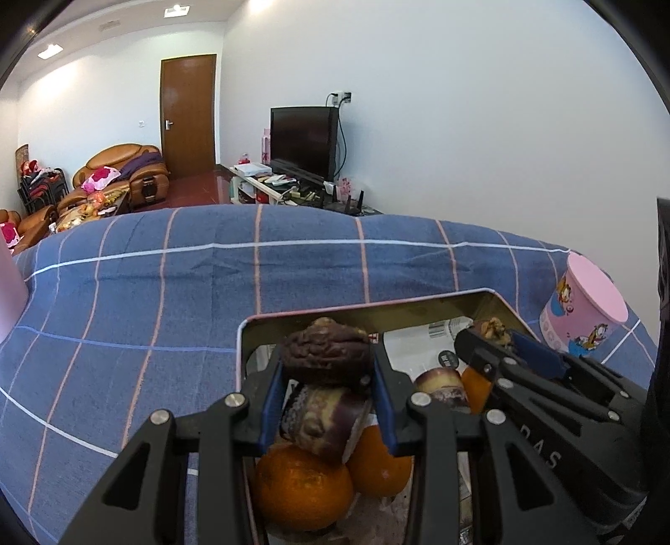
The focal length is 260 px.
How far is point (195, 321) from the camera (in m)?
0.186
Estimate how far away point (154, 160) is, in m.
2.408
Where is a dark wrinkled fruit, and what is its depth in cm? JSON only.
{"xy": [329, 352], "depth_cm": 9.6}
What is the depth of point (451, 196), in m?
0.961
